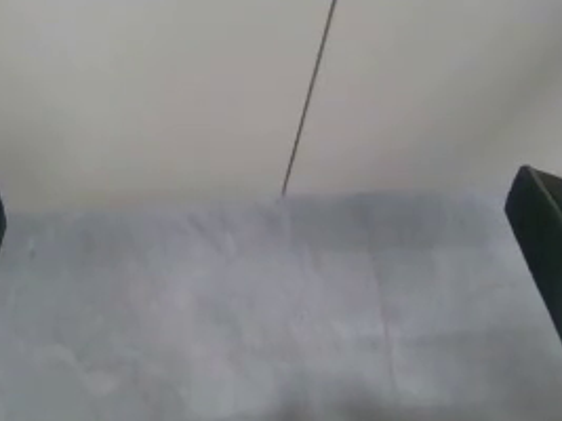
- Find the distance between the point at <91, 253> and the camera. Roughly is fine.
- Around 31 inches
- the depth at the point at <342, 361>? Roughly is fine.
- Around 31 inches
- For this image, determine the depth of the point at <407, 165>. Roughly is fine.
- Around 27 inches
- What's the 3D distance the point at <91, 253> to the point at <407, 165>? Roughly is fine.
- Around 15 inches
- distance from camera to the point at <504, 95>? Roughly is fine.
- Around 23 inches
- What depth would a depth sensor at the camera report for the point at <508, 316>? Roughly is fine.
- Around 32 inches
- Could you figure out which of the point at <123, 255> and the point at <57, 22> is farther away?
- The point at <123, 255>
